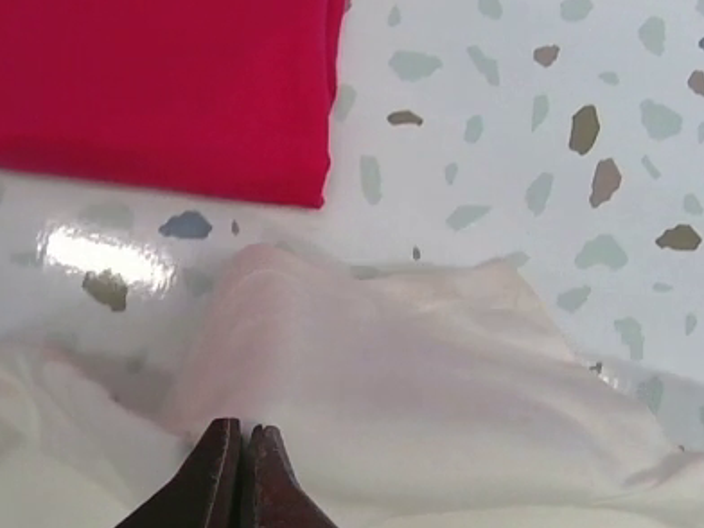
[request] i need the depth for point [236, 476]
Give it in cm. Format: JSON
[reply] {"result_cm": 10.8}
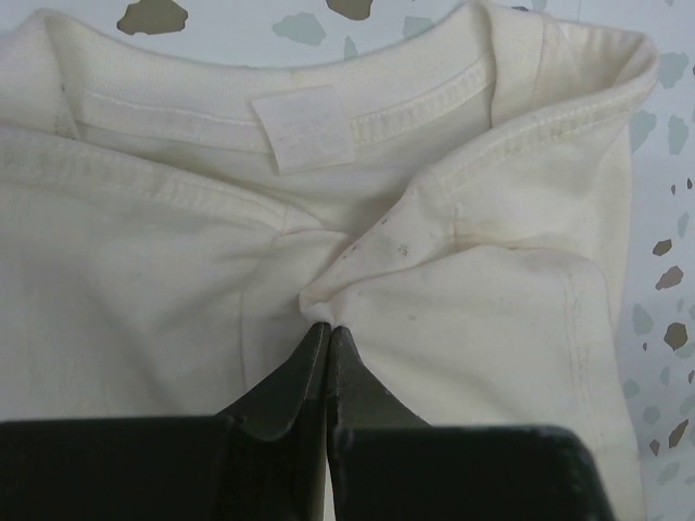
[request] i need the depth for point [512, 388]
Give it in cm. Format: JSON
[reply] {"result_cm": 18.2}
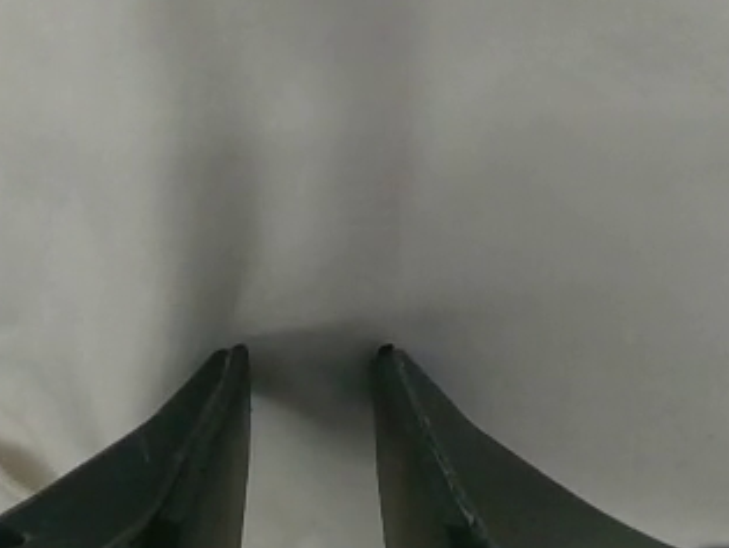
[request] i need the depth for point [131, 175]
Give it in cm. Format: JSON
[reply] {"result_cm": 14.3}
